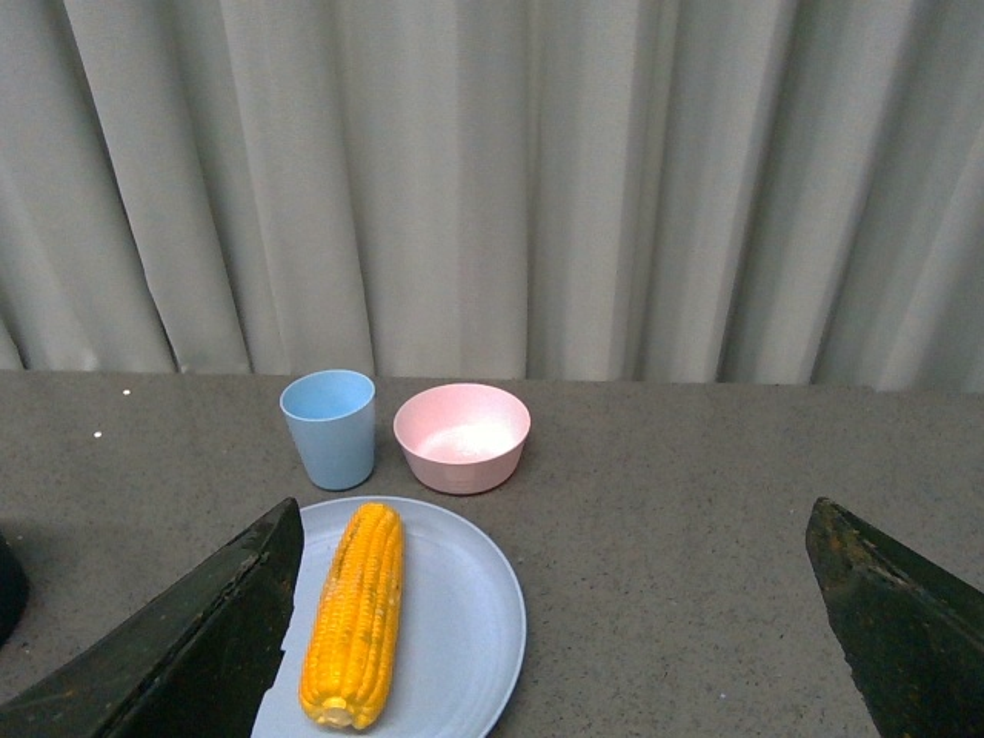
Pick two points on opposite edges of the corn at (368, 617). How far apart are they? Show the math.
True size ≈ 4.7 cm
Opposite edges: (319, 607), (397, 624)
Size in the image = √((397 - 319)² + (624 - 607)²) = 80 px
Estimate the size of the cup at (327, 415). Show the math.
True size ≈ 10.2 cm
Opposite edges: (327, 371), (327, 489)
Size in the image = 489 - 371 = 118 px
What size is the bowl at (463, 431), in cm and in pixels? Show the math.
True size ≈ 11.2 cm
Opposite edges: (397, 438), (525, 438)
Size in the image = 525 - 397 = 128 px
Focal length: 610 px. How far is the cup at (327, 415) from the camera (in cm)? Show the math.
Distance = focal length · true size / size in the image = 610 · 10.2 / 118 = 52.7 cm
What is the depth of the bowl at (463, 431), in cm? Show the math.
Distance = focal length · true size / size in the image = 610 · 11.2 / 128 = 53.4 cm
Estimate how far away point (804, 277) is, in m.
0.623
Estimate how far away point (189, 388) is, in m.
0.676
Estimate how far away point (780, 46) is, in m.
0.518
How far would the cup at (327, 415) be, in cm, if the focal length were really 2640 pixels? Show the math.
Distance = focal length · true size / size in the image = 2640 · 10.2 / 118 = 228.2 cm
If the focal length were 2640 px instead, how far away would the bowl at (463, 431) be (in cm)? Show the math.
Distance = focal length · true size / size in the image = 2640 · 11.2 / 128 = 231.0 cm
